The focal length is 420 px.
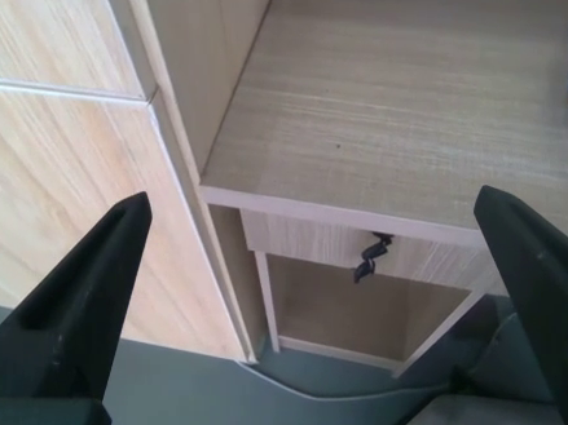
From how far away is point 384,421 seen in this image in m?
0.93

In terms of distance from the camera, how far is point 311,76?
45.5cm

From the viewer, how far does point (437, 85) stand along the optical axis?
1.483ft

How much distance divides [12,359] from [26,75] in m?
0.27

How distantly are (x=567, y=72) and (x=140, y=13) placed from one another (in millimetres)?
447

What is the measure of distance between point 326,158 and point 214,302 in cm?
32.2

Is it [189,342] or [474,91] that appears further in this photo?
[189,342]

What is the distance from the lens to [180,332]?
79.0cm

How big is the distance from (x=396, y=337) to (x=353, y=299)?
0.12m

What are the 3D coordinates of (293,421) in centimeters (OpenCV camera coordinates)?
(2.0, 46.5, 92.5)

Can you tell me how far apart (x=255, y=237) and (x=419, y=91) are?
0.24 meters

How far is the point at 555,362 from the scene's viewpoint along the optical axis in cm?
9.4

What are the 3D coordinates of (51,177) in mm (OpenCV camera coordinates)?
(-219, -33, 390)

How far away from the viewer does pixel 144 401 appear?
950 millimetres

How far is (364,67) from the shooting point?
46.4 cm

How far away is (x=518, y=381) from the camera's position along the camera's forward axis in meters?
0.96

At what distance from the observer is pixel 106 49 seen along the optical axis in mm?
253

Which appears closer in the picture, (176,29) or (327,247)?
(176,29)

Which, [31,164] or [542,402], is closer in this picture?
[31,164]

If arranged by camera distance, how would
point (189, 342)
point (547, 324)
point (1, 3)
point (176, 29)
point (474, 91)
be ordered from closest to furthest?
point (547, 324) → point (1, 3) → point (176, 29) → point (474, 91) → point (189, 342)

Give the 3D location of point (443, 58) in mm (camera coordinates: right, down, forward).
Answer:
(176, -170, 475)

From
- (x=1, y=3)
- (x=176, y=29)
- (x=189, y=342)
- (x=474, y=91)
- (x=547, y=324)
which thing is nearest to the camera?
(x=547, y=324)

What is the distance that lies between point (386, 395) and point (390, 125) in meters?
0.74
